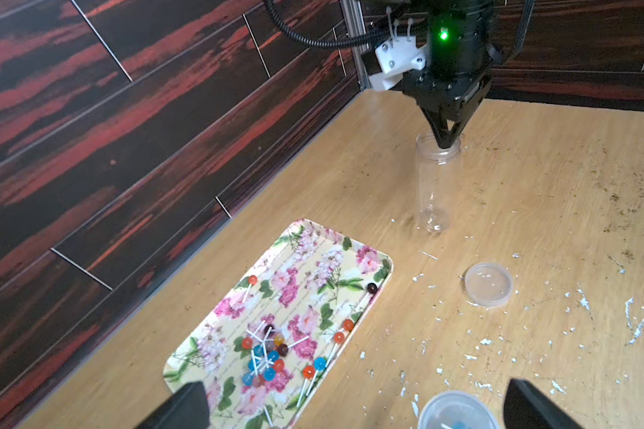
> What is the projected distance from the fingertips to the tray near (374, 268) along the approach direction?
Roughly 31.1 cm.
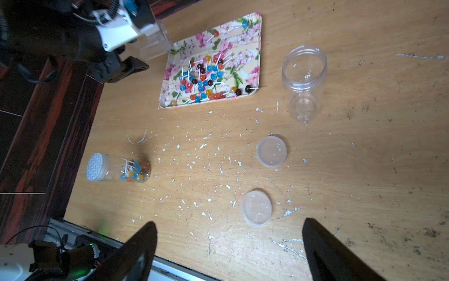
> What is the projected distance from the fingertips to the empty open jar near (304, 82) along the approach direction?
Roughly 14.1 cm.
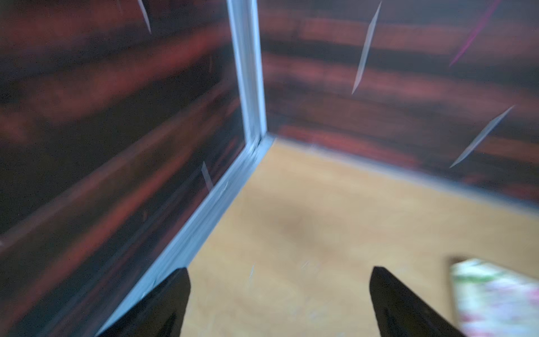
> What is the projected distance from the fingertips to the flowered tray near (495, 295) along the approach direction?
Roughly 10.2 cm.
